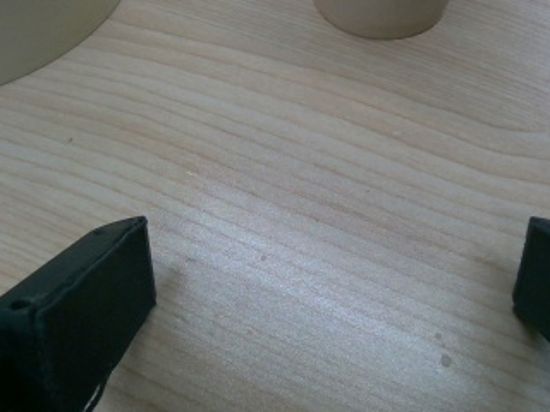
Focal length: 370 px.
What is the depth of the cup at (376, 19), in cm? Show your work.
Actual size ≈ 4.2 cm
Endpoints: (327, 19), (439, 19)
Apparent size = 439 − 327 = 112 px
Depth = focal length × actual size / apparent size = 370 × 4.2 / 112 = 13.9 cm
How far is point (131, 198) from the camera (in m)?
0.111
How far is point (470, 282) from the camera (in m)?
0.100
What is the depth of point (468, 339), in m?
0.094
